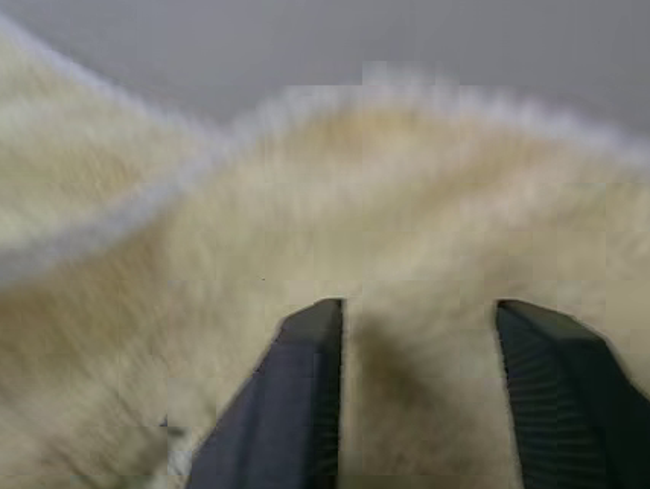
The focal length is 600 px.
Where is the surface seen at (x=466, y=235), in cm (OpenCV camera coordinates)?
(2.6, -0.2, 10.9)

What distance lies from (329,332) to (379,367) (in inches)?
0.97

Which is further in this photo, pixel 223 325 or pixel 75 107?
pixel 75 107

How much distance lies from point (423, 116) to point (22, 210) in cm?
8.9

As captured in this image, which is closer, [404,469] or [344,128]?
[404,469]

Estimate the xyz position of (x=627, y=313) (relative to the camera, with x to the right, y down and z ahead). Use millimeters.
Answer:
(53, 12, 101)

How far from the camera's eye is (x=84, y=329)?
11.1cm

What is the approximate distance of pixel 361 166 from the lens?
0.402 ft

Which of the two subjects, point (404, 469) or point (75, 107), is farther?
point (75, 107)

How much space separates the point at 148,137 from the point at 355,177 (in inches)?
2.69

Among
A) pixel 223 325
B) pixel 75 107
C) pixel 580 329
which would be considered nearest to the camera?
pixel 580 329

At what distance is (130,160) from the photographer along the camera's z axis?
140 millimetres

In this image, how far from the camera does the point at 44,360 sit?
10.9 cm

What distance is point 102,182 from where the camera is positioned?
134mm

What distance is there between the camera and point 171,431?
0.10 meters

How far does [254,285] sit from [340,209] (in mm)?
22

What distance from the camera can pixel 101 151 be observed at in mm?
144

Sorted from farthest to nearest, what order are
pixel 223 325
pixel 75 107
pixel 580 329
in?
pixel 75 107
pixel 223 325
pixel 580 329

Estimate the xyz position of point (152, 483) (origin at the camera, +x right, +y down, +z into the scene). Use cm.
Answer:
(-2.8, 3.9, 9.8)

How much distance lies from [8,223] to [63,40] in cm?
9.5

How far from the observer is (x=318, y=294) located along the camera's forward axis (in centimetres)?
11.0

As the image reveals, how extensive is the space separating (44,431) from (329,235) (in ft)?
0.20

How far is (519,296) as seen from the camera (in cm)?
10.4
